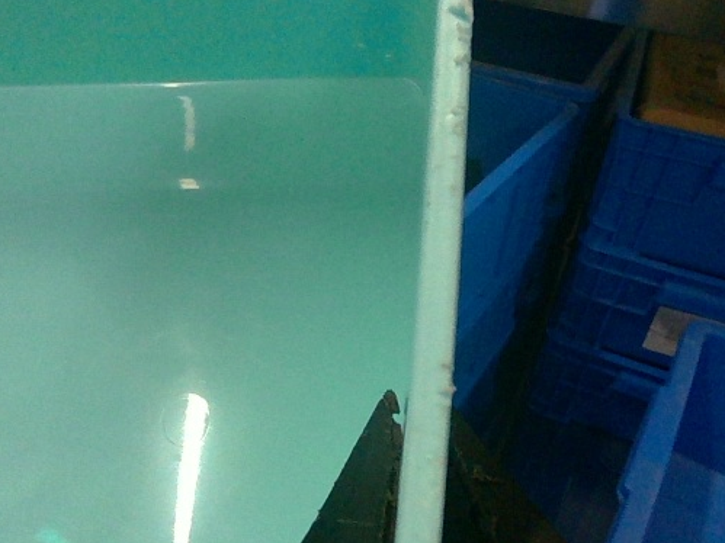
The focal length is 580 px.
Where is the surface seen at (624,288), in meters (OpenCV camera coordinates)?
(0.326, 0.021, 0.723)

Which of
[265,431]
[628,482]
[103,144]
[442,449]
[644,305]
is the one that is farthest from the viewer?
[644,305]

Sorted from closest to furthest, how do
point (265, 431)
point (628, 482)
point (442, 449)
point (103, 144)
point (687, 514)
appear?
point (442, 449) → point (265, 431) → point (103, 144) → point (628, 482) → point (687, 514)

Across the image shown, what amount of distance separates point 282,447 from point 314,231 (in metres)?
0.063

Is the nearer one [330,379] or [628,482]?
[330,379]

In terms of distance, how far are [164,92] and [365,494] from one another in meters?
0.160

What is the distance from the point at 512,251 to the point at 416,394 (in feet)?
1.972

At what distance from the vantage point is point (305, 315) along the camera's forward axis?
6.58 inches

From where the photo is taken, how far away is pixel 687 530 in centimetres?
57.3

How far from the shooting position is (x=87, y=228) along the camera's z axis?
0.596 feet

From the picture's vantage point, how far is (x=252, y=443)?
6.00 inches

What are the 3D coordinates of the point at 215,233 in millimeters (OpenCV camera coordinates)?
(-44, -12, 177)

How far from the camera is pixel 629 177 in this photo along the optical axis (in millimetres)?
661

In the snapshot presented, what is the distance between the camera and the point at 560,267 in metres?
0.836

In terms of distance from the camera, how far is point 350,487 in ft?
0.243

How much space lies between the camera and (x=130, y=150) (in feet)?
0.610

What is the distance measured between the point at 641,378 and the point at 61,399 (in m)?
0.754

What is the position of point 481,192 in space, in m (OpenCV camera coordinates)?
(0.102, -0.068, 0.501)

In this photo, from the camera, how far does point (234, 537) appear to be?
0.145 m

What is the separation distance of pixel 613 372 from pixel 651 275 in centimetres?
15.6

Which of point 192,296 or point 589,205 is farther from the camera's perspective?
point 589,205

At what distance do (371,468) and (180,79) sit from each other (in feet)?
0.508

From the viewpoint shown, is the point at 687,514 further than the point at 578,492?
No
